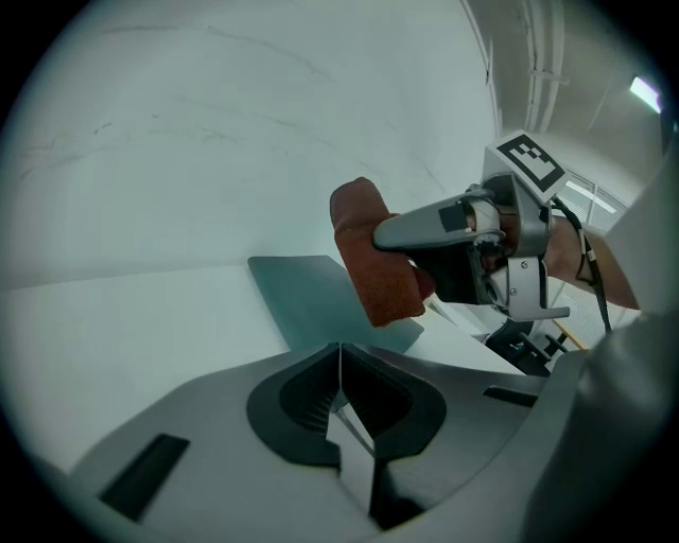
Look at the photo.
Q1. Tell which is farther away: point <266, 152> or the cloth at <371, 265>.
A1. point <266, 152>

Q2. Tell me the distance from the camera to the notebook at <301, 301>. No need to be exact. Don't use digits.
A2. seven inches

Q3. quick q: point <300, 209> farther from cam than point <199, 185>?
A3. yes

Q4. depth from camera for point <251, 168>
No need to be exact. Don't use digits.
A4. seven inches

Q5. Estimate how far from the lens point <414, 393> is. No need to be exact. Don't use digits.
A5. two inches

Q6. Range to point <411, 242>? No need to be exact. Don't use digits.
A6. five inches

